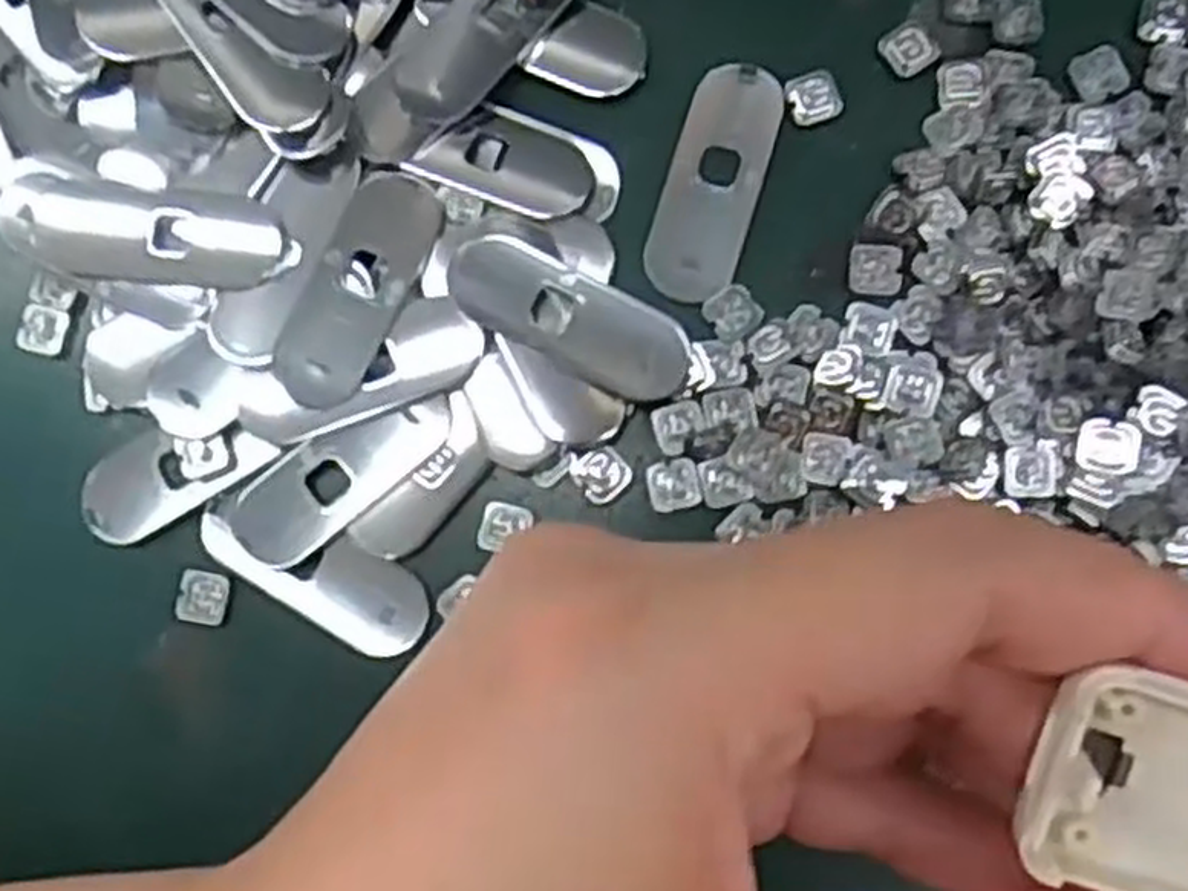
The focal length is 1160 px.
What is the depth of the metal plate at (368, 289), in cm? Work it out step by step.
Edges: (416, 180), (295, 402)
Real size ≈ 5.1 cm
Size in the image = √((416 − 295)² + (402 − 180)²) = 253 px
Distance from the camera = focal length × real size / size in the image = 1160 × 5.1 / 253 = 23.4 cm
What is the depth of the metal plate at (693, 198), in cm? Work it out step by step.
Edges: (751, 64), (676, 301)
Real size ≈ 5.1 cm
Size in the image = √((751 − 676)² + (301 − 64)²) = 249 px
Distance from the camera = focal length × real size / size in the image = 1160 × 5.1 / 249 = 23.8 cm
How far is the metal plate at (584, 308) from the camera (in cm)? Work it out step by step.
Edges: (450, 261), (687, 378)
Real size ≈ 5.3 cm
Size in the image = √((687 − 450)² + (378 − 261)²) = 264 px
Distance from the camera = focal length × real size / size in the image = 1160 × 5.3 / 264 = 23.3 cm
